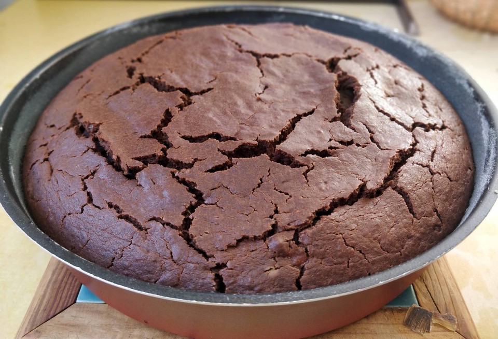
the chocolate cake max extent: 235 millimeters
